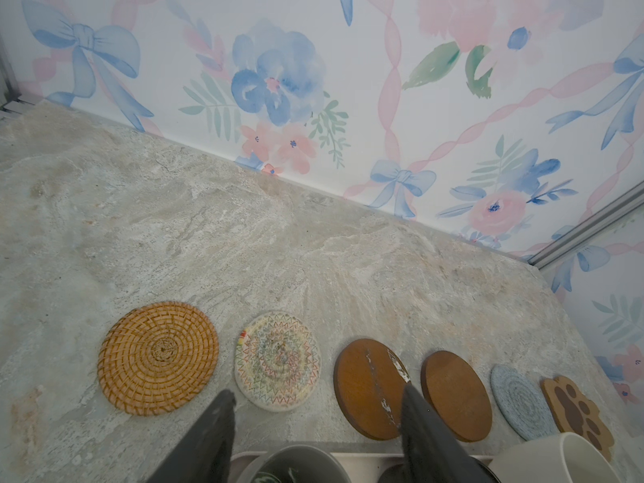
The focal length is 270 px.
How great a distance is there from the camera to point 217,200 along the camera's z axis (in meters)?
0.43

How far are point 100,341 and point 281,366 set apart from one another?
184 mm

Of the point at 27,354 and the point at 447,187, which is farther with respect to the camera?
the point at 447,187

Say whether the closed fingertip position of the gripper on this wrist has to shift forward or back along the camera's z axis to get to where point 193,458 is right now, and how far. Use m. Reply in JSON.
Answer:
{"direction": "back", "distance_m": 0.027}

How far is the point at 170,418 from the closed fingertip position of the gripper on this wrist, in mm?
228

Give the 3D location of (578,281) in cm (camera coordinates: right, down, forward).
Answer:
(64.9, 9.6, 70.2)

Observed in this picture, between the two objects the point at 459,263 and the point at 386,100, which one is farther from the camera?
the point at 459,263

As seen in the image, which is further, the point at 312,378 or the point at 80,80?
the point at 80,80

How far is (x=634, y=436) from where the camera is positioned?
49.1 cm

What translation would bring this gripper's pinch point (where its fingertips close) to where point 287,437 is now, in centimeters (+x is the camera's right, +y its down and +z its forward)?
(-3.2, 13.6, 18.1)

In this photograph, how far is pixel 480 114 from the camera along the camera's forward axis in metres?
0.50

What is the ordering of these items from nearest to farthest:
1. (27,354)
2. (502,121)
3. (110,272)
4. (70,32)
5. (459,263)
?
(27,354), (110,272), (70,32), (502,121), (459,263)

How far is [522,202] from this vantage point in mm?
649

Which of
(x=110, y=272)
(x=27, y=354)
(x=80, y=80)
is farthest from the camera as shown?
(x=80, y=80)

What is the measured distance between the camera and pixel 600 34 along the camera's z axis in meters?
0.43

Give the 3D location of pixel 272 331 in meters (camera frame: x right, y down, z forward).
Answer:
(-0.062, 0.104, 0.328)

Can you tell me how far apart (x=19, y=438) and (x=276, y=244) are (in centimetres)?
30.9

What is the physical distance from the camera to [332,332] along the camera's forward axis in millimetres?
370

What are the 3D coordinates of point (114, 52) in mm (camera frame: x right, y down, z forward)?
(-311, -265, 401)

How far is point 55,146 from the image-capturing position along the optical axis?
0.37 meters

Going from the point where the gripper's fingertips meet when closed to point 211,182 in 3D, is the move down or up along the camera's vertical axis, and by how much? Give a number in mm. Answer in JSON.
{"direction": "up", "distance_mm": 145}

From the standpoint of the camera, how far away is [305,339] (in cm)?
33.9

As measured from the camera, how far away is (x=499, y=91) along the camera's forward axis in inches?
18.88

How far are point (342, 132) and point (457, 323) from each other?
0.38 meters

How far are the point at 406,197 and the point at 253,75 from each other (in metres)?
0.39

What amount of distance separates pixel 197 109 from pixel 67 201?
237 millimetres

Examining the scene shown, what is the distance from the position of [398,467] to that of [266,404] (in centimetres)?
15.8
